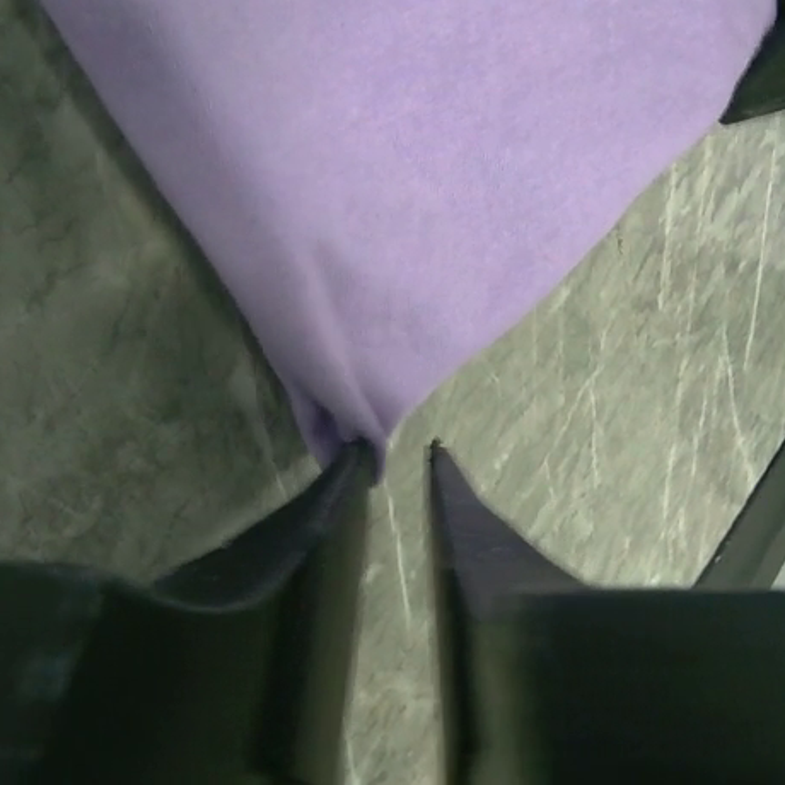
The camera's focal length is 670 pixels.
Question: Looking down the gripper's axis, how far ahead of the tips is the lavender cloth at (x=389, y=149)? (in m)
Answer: about 0.045 m

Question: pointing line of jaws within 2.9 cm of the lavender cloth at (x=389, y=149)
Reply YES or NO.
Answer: NO

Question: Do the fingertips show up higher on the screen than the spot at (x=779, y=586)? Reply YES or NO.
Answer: YES

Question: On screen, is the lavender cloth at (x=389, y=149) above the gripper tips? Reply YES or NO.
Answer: YES

